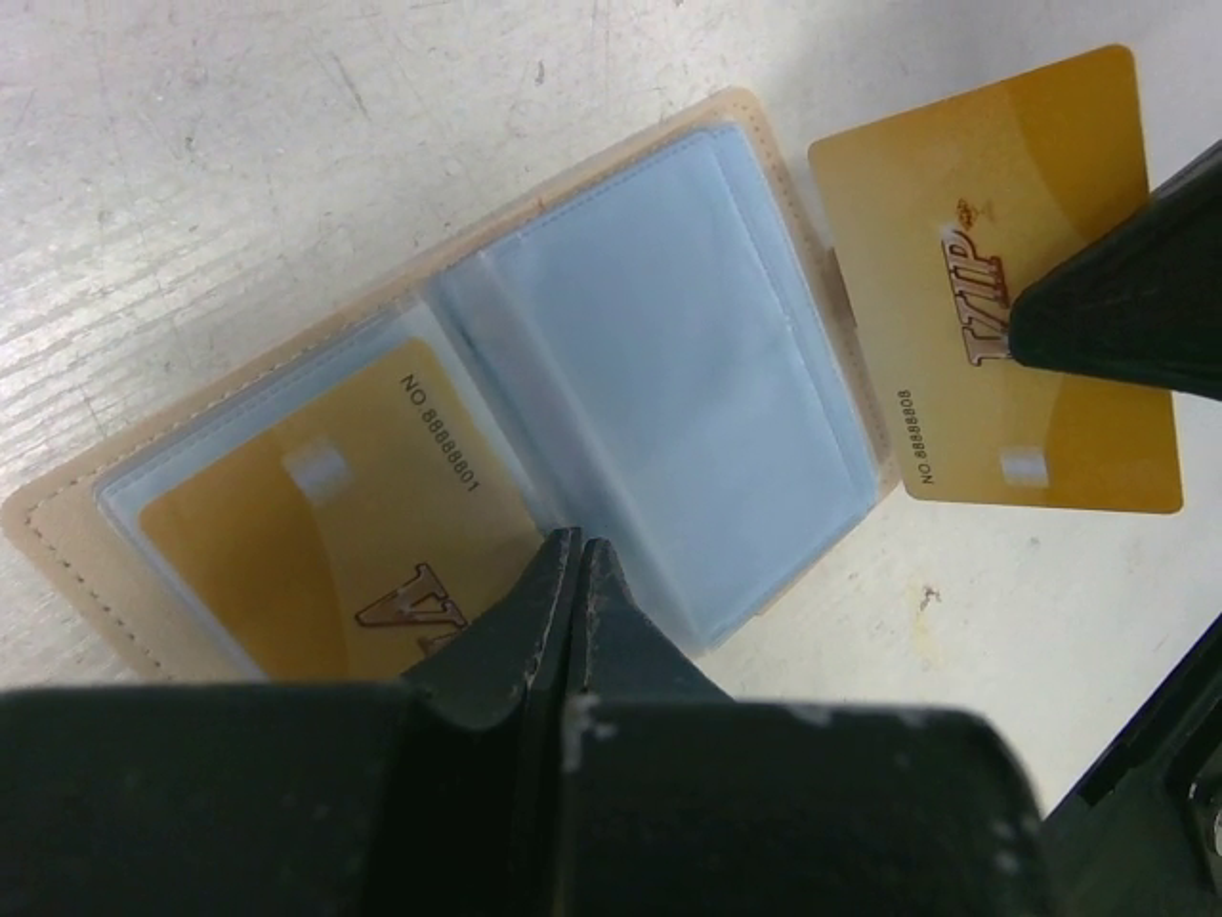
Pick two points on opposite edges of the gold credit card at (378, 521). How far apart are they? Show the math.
True size ≈ 5.3 cm
Opposite edges: (220, 621), (492, 450)
Size in the image = √((492 − 220)² + (621 − 450)²) = 321 px
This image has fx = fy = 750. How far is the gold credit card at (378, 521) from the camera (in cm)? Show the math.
Distance from the camera = focal length × true size ÷ size in the image = 750 × 5.3 ÷ 321 = 12.4 cm
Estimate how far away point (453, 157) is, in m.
0.138
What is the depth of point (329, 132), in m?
0.128
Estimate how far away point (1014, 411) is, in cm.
14.6
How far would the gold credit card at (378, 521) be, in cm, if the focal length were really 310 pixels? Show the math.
Distance from the camera = focal length × true size ÷ size in the image = 310 × 5.3 ÷ 321 = 5.1 cm
